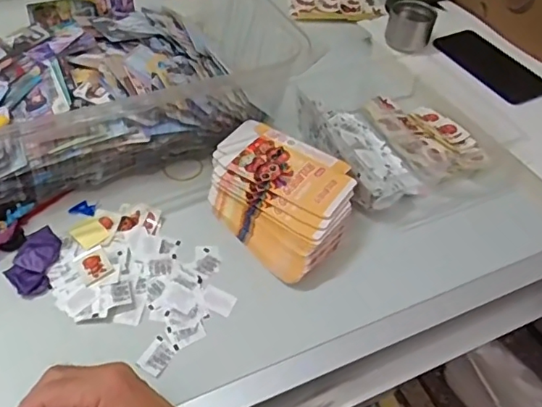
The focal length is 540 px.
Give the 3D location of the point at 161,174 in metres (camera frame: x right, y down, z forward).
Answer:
(-0.127, -0.034, 0.613)

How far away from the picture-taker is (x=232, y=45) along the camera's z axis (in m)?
0.711

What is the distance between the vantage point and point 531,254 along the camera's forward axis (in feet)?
2.106

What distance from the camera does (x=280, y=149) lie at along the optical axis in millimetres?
576

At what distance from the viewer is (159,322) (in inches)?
19.34

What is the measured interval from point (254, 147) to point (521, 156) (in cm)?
32.1

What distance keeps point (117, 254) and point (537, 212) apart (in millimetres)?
471

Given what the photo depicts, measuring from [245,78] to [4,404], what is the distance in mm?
409

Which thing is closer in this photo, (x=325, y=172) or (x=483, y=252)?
(x=325, y=172)

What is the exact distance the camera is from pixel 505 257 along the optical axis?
0.647 m

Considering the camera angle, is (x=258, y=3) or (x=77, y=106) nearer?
(x=77, y=106)

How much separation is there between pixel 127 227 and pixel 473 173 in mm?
413

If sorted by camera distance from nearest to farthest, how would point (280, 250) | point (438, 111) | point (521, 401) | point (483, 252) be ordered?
point (280, 250) → point (483, 252) → point (438, 111) → point (521, 401)

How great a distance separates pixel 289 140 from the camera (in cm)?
59.1

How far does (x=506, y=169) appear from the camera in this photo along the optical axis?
66.4cm

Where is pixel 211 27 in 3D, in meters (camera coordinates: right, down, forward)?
(-0.085, -0.252, 0.744)

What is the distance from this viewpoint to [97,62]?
60.5cm

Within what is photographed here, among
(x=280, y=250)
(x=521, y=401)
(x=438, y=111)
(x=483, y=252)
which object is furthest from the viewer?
(x=521, y=401)

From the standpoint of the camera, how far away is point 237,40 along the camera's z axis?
69.4cm

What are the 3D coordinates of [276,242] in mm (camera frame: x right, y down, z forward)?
(4, 36, 526)

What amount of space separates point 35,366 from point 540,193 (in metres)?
0.570

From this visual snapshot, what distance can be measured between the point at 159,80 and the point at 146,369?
303mm

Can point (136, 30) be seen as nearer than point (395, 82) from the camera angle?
Yes
